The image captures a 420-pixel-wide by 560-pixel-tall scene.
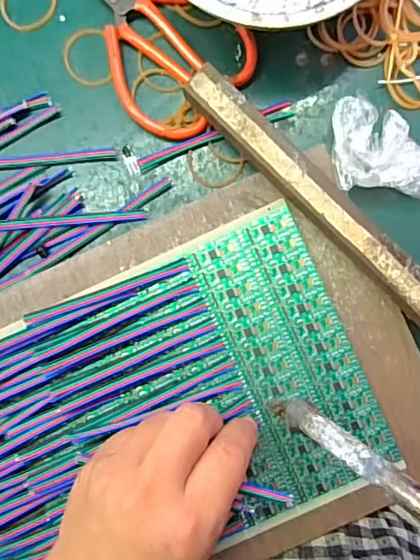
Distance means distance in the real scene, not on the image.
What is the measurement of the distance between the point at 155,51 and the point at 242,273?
137mm

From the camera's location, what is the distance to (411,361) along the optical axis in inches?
10.66

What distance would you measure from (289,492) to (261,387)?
6.1 cm

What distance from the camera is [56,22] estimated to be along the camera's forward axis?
0.306 metres

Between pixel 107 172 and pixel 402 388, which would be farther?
pixel 107 172

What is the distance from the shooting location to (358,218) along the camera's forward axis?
0.872 ft

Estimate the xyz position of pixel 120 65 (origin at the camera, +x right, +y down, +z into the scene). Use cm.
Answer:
(-5.0, -12.0, 29.4)

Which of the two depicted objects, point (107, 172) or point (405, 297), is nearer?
point (405, 297)

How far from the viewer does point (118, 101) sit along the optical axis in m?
0.298

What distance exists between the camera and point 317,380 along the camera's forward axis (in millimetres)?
271

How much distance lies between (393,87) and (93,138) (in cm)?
17.5

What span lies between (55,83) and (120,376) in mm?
174

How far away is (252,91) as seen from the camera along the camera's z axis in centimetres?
29.5

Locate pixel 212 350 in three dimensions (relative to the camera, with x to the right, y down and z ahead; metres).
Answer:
(0.001, 0.040, 0.277)

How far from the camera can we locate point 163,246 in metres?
0.284

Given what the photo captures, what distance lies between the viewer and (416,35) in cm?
28.6

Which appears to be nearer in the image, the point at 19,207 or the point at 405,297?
the point at 405,297

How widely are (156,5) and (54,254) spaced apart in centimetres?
15.4

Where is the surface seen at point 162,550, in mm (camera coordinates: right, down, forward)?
(-20, 114, 203)

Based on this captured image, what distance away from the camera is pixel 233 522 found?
0.270 m

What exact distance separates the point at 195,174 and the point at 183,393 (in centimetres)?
12.6
